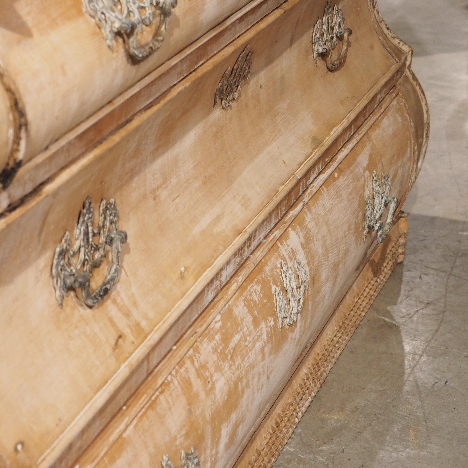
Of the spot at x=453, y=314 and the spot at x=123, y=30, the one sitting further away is the spot at x=453, y=314.
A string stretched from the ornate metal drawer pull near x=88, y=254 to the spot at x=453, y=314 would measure 87.0 cm.
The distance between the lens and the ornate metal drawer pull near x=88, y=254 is 117.4 cm.
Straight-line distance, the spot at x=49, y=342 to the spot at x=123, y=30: 29.8 cm.
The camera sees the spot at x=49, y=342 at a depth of 113.3 cm.
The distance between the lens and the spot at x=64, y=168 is 109.5 cm.
